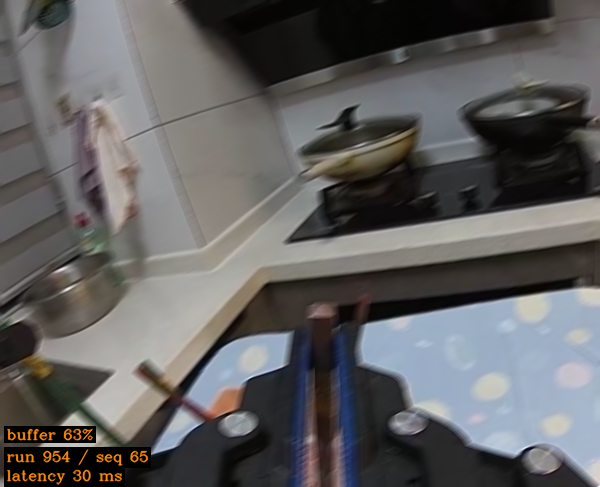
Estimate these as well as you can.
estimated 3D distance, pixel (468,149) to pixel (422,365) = 85.7 centimetres
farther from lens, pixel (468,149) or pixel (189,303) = pixel (468,149)
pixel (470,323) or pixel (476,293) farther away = pixel (476,293)
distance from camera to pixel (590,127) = 56.6 centimetres
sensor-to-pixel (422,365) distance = 56.4 centimetres
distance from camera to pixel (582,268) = 68.1 centimetres
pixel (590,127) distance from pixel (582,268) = 26.8 centimetres
